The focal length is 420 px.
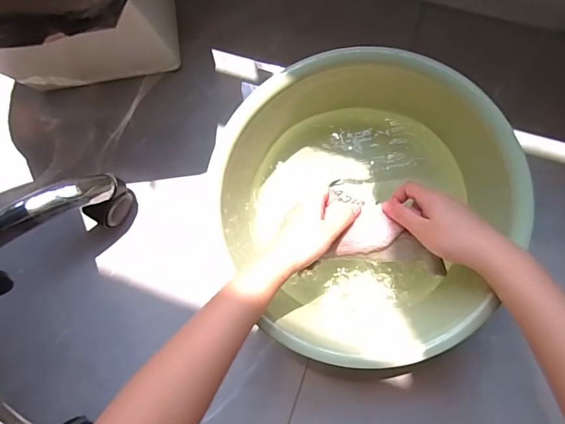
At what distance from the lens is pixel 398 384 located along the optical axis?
52.0 cm

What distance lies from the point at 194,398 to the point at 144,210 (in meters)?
0.322

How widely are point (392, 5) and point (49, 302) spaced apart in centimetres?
61.1

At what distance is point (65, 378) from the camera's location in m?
0.560

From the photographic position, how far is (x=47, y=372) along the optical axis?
563mm

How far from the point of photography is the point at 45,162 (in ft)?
1.962

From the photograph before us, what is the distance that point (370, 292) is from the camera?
1.752 feet

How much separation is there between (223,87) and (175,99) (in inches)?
2.77

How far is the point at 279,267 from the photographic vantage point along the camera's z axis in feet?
1.257

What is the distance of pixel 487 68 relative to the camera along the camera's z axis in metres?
0.545

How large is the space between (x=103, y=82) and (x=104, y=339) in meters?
0.361

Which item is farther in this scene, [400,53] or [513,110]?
[513,110]

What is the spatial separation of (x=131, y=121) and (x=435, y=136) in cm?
39.8

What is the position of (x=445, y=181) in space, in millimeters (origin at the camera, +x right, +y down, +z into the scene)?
(188, -35, 499)

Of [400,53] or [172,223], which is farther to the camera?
[172,223]

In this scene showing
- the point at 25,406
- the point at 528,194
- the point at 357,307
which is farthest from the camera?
the point at 25,406

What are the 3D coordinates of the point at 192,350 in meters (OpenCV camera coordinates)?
(-0.068, 0.104, 0.315)

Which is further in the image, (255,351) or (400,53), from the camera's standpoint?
(255,351)

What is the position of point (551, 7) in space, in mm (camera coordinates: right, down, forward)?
(321, -245, 521)

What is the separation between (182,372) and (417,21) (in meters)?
0.512

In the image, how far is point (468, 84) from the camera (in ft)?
1.344

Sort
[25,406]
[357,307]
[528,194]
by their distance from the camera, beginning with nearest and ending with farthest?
[528,194], [357,307], [25,406]

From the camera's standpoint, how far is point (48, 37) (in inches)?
14.78
